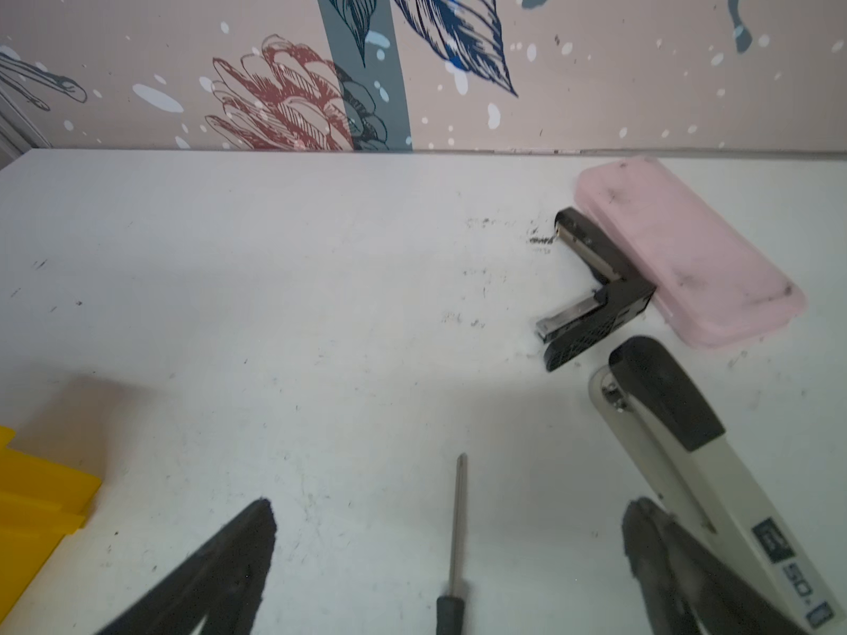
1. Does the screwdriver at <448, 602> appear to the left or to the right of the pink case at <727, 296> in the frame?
left
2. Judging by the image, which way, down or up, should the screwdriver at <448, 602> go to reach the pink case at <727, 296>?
up
